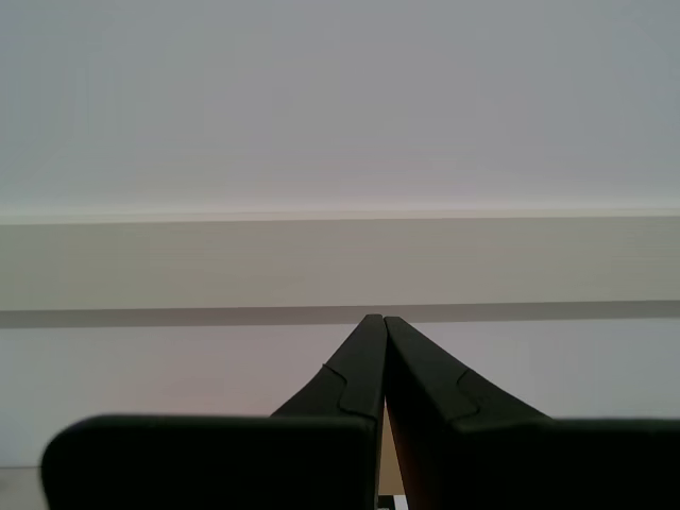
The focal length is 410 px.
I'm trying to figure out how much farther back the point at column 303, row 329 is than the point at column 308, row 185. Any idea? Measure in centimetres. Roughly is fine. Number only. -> 7
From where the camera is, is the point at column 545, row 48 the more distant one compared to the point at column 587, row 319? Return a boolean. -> false
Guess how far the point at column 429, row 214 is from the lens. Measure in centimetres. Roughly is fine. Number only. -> 47
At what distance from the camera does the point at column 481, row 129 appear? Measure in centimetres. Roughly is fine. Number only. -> 44
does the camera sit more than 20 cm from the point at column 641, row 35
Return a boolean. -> true
